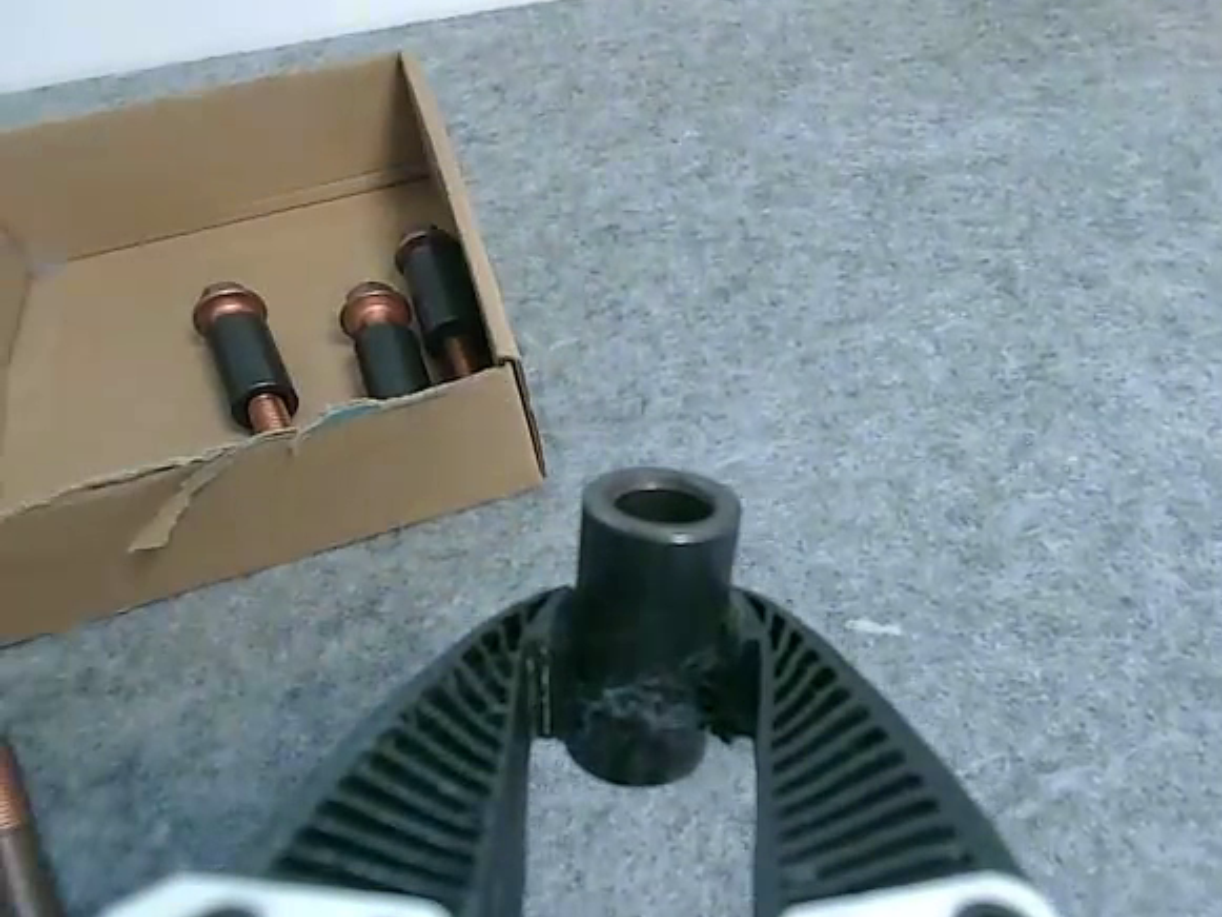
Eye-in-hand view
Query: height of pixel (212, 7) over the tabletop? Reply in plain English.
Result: Its height is 1.8 cm.
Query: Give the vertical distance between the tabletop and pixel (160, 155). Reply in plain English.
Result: Its height is 3.3 cm.
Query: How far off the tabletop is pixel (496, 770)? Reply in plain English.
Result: Its height is 12.6 cm.
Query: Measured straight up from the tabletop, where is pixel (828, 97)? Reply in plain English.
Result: Its height is 0.0 cm.
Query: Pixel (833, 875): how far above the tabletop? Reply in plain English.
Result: Its height is 13.0 cm.
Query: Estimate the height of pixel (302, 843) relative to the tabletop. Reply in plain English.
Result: Its height is 13.5 cm.
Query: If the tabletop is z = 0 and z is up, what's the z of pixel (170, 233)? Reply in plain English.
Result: Its height is 0.0 cm.
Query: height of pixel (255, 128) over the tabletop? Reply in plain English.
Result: Its height is 3.4 cm.
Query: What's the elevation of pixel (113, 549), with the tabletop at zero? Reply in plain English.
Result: It's 2.8 cm up.
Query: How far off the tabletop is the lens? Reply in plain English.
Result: It's 21.5 cm up.
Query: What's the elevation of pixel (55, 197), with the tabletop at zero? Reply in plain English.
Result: Its height is 2.8 cm.
